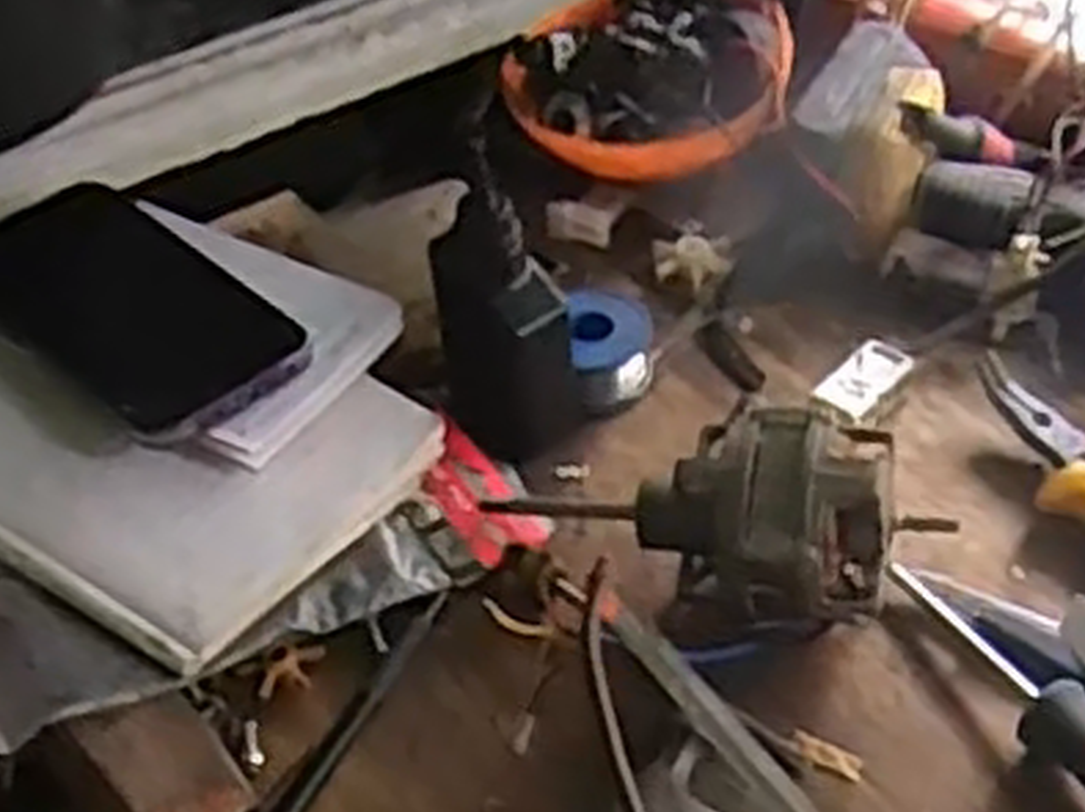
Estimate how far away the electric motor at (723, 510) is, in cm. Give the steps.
Opposite edges: (482, 504), (956, 531)
Physical size ≈ 18.6 cm
Apparent size = sqrt((956 - 482)^2 + (531 - 504)^2) = 475 px
Focal length ≈ 1560 px
Depth = focal length * physical size / apparent size = 1560 * 18.6 / 475 = 61.1 cm
